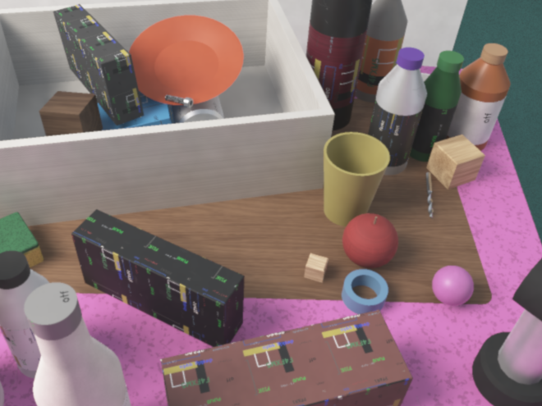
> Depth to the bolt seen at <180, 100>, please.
0.731 metres
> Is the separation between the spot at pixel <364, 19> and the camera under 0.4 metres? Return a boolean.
false
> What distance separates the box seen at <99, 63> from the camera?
0.660 metres
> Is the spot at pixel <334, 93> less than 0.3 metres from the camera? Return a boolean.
false
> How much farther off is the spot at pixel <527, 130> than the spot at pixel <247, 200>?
1.355 metres
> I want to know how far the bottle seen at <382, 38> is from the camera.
0.824 metres
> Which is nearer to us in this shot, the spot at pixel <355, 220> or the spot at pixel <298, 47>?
the spot at pixel <355, 220>
